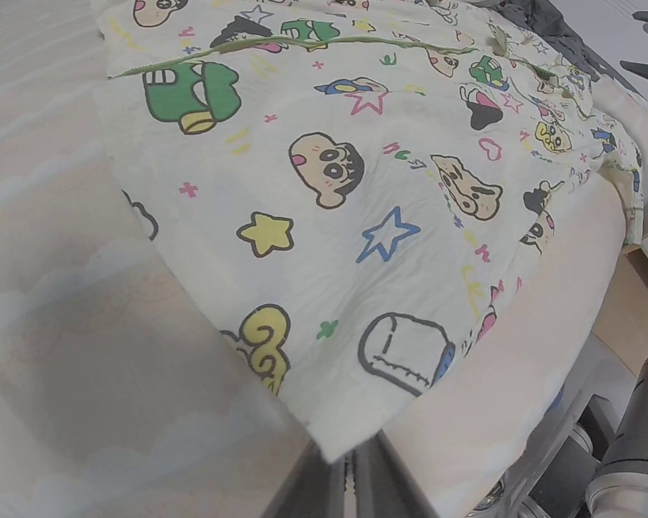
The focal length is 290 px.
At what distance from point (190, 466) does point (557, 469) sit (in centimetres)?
40.3

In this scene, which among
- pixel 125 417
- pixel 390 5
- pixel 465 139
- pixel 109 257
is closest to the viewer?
pixel 125 417

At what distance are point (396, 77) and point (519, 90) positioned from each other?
17.5 centimetres

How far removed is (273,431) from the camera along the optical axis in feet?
0.279

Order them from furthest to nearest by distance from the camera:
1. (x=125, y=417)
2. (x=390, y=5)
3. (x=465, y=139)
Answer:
(x=390, y=5) > (x=465, y=139) > (x=125, y=417)

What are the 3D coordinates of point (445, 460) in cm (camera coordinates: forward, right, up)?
(9.0, 4.5, -7.7)

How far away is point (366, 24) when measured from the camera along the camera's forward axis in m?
0.259

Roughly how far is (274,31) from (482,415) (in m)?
0.293

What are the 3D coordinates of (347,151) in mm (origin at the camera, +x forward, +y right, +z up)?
(143, 12, 55)

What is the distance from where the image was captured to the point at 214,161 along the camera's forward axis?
12.6 centimetres

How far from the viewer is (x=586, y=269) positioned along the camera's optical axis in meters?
0.152

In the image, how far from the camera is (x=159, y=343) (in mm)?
92

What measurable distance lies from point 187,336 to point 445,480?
110 millimetres

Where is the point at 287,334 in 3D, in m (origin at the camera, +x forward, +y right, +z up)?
(0.093, -0.012, -0.025)

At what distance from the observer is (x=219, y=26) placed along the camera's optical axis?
0.185 meters

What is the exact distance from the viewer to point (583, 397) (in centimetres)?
27.6

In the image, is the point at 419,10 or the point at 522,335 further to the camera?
the point at 419,10

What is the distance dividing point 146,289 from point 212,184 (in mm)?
51

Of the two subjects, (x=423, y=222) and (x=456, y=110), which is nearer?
(x=423, y=222)

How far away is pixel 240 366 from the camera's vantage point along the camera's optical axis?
9.3 centimetres

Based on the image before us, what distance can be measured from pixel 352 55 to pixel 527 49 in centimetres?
36.0

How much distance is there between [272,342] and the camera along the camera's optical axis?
0.302 ft
